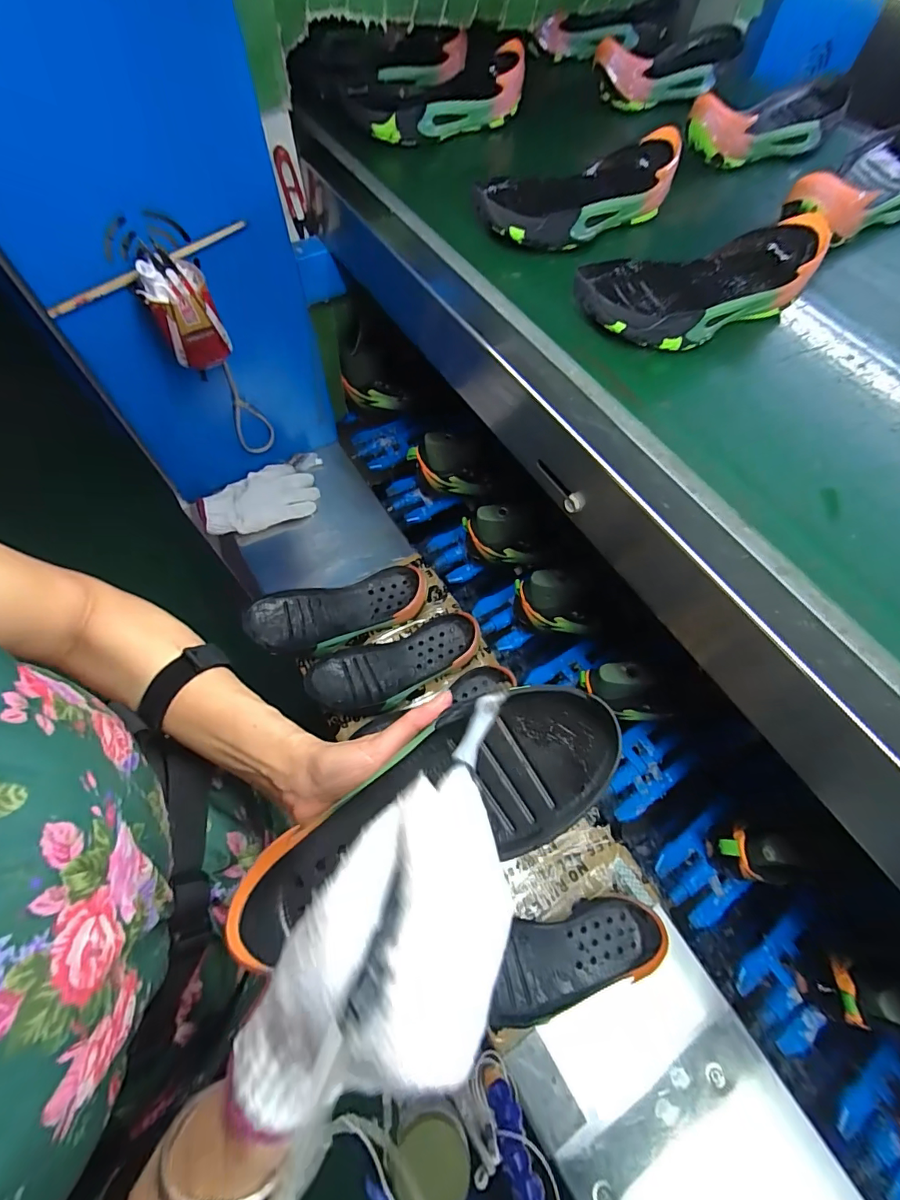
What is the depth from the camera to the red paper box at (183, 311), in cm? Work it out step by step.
Edges: (149, 250), (217, 367)
True size across the line of sight ≈ 15.3 cm
Apparent size = √((217 - 149)² + (367 - 250)²) = 135 px
Focal length ≈ 470 px
Distance from the camera = focal length × true size / apparent size = 470 × 15.3 / 135 = 53.3 cm
